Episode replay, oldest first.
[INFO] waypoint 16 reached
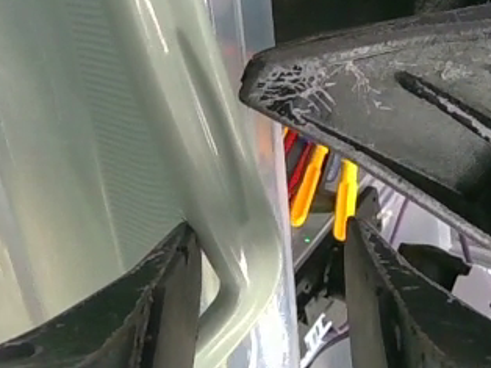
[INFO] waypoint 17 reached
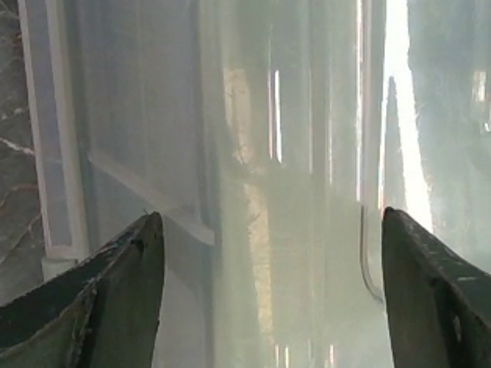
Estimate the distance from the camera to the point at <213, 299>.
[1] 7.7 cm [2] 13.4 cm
[2] 13.4 cm
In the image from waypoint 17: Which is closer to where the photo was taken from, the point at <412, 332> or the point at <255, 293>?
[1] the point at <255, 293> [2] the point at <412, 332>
[2] the point at <412, 332>
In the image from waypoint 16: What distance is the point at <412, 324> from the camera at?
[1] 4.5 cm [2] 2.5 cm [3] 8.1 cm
[3] 8.1 cm
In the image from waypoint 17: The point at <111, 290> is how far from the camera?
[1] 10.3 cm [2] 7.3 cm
[1] 10.3 cm
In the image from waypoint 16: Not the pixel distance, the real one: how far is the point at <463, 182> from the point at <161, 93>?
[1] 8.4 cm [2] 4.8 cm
[1] 8.4 cm
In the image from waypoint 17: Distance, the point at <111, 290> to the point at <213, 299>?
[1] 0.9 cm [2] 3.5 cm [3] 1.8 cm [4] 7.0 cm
[2] 3.5 cm
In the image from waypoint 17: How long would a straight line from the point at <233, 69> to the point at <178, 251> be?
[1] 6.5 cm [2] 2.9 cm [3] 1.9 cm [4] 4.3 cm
[4] 4.3 cm
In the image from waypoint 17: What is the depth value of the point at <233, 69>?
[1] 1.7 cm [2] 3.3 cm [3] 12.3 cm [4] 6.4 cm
[3] 12.3 cm
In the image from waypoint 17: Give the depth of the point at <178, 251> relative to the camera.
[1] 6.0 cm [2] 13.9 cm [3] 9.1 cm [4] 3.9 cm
[2] 13.9 cm
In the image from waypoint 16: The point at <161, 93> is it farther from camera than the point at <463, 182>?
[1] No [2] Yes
[1] No
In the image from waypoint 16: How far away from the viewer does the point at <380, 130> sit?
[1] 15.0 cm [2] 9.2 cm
[1] 15.0 cm
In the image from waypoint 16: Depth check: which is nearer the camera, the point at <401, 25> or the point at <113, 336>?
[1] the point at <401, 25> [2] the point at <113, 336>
[2] the point at <113, 336>
